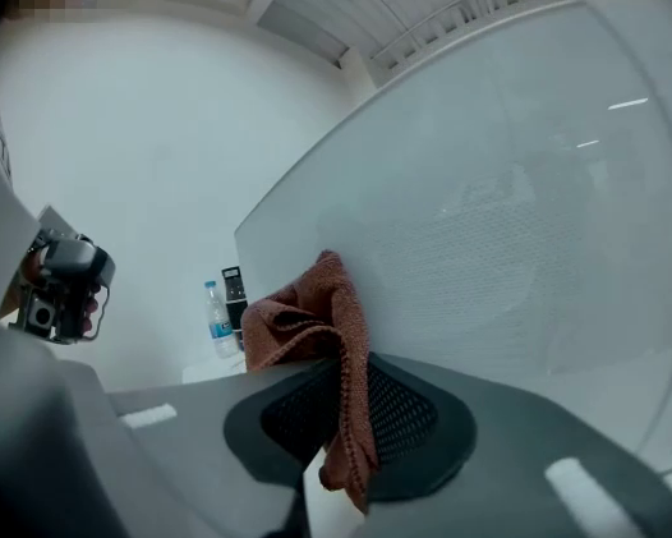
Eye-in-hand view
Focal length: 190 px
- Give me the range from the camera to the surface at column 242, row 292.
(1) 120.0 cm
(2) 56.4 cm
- (2) 56.4 cm
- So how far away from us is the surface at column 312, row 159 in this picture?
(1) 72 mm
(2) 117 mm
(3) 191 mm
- (2) 117 mm
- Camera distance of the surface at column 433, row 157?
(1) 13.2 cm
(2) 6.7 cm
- (2) 6.7 cm
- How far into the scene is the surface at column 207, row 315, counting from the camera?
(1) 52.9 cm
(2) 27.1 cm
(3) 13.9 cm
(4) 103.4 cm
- (1) 52.9 cm
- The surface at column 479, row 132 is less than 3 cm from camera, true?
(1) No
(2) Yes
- (1) No
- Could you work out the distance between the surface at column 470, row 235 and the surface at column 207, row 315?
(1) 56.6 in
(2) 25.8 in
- (2) 25.8 in
